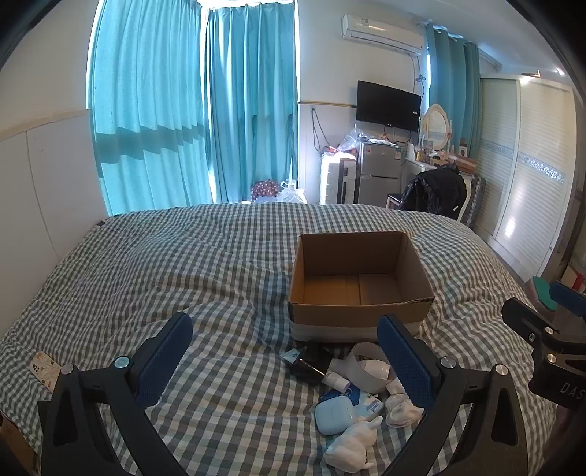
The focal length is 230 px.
**How far apart, point to point, are the spot at pixel column 424, row 176 and the spot at pixel column 221, row 89?
[1] 6.6 ft [2] 4.1 ft**
1

**depth from camera for the spot at pixel column 138, row 221
[1] 2.3 ft [2] 4.2 ft**
1

**Find the depth of the spot at pixel column 255, row 159.
[1] 7.4 ft [2] 3.5 ft**
1

**Give me the direct distance from the spot at pixel column 207, row 155 to the spot at pixel column 394, row 149.
[1] 2.9 ft [2] 5.9 ft [3] 2.0 ft [4] 4.1 ft**
2

**Tell me the distance between the spot at pixel column 138, row 221 and the spot at pixel column 255, row 159.
[1] 8.7 ft [2] 5.9 ft**
2

